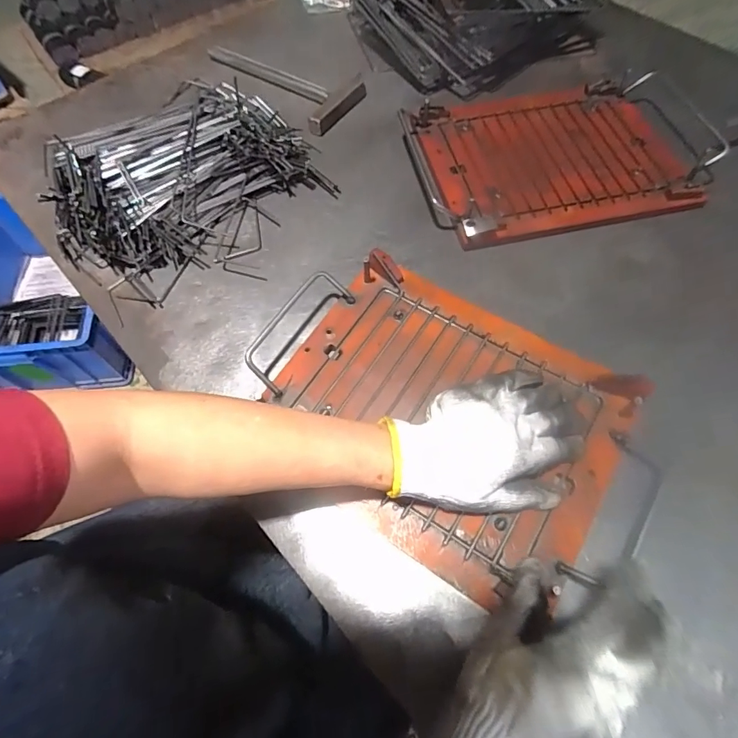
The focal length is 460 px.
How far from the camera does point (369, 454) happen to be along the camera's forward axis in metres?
0.338

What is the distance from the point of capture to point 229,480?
1.006ft

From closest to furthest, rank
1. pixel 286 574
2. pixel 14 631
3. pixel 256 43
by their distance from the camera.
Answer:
pixel 14 631 < pixel 286 574 < pixel 256 43

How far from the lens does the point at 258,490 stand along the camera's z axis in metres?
0.320

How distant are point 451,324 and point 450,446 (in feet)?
0.495

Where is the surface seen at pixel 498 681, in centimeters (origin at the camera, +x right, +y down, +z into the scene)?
(7.7, 18.5, 27.0)

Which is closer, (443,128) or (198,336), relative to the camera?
(198,336)

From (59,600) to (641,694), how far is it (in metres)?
0.391

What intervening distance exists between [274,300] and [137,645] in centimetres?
34.4

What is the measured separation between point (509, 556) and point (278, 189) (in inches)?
19.09

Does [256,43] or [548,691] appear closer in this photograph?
[548,691]

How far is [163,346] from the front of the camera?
486 millimetres

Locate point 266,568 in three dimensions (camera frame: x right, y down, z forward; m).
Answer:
(-0.113, 0.221, 0.504)

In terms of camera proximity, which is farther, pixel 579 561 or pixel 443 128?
pixel 443 128

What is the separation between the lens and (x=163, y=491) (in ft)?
0.982

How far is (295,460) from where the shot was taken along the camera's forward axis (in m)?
0.316

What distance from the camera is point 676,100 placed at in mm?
586

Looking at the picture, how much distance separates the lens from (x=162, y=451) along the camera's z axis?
0.280m

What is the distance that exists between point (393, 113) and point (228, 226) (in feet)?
0.927

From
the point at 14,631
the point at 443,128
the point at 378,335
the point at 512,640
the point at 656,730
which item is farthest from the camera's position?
the point at 443,128

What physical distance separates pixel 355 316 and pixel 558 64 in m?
0.547

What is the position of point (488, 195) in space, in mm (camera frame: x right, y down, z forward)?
(144, -209, 550)

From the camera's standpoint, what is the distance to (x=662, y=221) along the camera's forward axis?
20.86 inches
